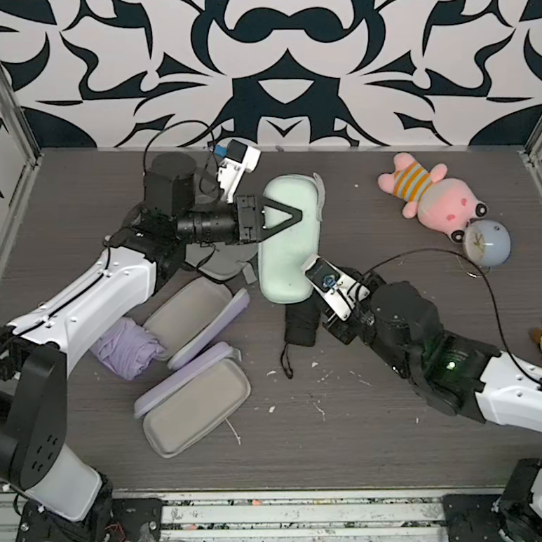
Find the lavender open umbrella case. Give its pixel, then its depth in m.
(186, 405), 0.853 m
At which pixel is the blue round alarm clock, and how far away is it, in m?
(487, 244), 0.973 m
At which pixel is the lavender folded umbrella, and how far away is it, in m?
(125, 343), 0.870 m
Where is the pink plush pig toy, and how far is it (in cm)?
(427, 194), 107.0 cm
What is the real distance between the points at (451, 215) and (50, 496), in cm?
81.5
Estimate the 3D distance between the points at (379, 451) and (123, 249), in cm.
51.2
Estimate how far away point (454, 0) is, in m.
0.995
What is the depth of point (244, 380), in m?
0.874
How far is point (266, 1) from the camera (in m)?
0.993
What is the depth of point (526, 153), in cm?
125.4
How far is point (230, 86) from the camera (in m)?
1.144
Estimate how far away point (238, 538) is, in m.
0.745
